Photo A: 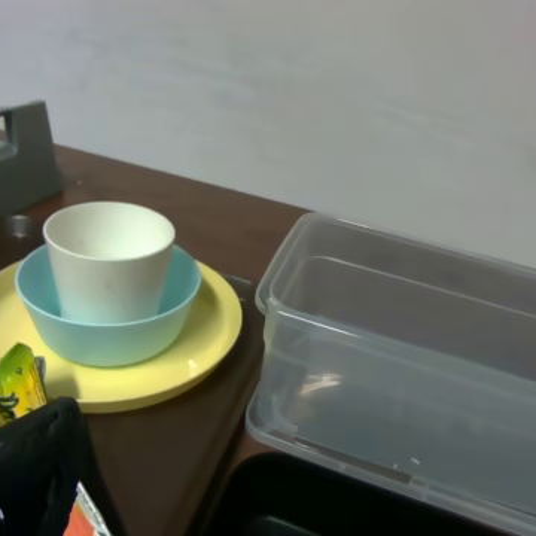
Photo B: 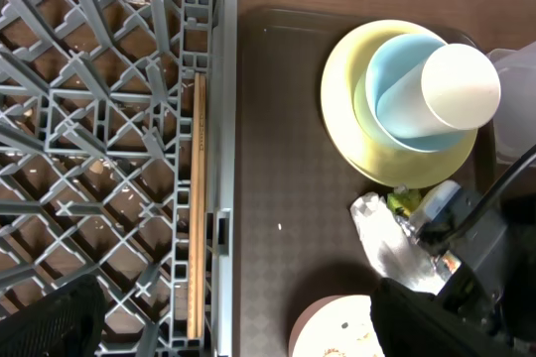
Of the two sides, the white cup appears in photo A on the left.
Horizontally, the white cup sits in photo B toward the right.
